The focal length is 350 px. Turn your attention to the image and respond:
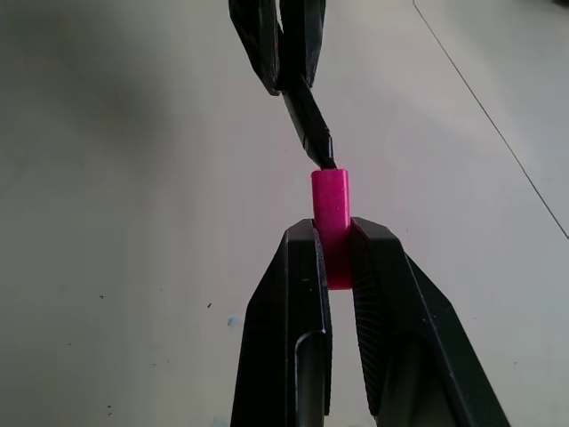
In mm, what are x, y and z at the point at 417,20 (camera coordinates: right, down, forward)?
(138, -193, 348)

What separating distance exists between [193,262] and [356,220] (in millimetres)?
98

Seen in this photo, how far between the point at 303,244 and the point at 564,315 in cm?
18.9

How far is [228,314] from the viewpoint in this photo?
0.517 feet

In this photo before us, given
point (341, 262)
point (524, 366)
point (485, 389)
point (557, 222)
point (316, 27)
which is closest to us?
point (485, 389)

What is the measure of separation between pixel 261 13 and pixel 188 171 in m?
0.10

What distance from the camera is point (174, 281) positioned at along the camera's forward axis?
162 mm

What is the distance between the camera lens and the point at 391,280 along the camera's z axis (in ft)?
0.22

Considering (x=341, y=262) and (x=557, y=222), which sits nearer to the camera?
(x=341, y=262)

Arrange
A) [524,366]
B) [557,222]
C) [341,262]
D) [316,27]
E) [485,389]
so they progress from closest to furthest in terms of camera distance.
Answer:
[485,389] < [341,262] < [316,27] < [524,366] < [557,222]

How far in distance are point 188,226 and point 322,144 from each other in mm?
99

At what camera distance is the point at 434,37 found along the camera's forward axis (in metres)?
0.33

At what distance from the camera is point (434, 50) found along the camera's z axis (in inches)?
12.61

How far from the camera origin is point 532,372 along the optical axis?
0.17 m

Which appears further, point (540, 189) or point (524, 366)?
point (540, 189)

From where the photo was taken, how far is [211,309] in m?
0.16

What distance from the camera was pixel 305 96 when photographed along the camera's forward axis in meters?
0.12

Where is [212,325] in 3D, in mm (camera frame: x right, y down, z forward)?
(-30, 49, 154)

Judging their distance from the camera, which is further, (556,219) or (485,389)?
(556,219)

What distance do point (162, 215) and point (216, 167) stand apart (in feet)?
0.14

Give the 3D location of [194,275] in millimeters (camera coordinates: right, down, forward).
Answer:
(-40, 29, 166)

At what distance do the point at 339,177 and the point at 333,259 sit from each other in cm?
2.2

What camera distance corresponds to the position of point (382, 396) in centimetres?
6.6
